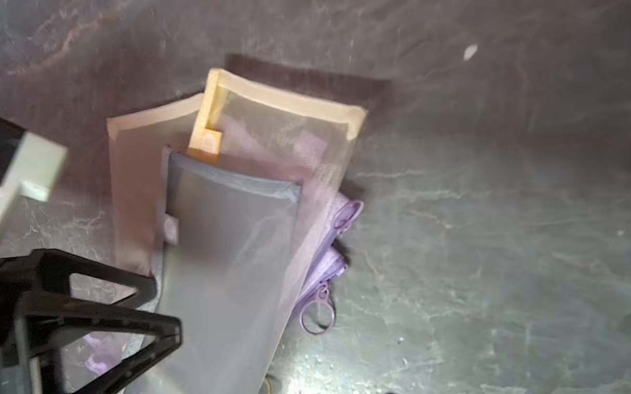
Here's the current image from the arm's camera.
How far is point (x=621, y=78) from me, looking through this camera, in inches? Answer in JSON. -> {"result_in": 8.0}
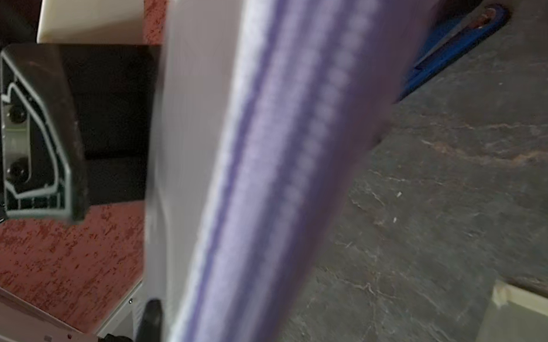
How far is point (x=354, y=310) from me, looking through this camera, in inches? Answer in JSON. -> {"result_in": 18.7}
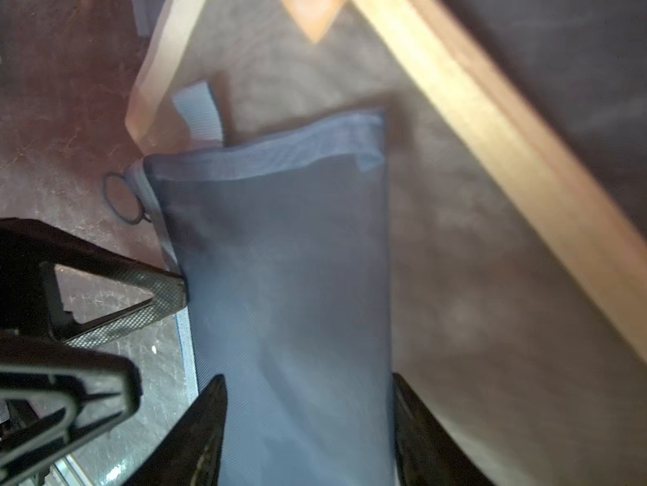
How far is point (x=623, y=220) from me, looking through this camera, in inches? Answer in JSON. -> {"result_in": 2.9}
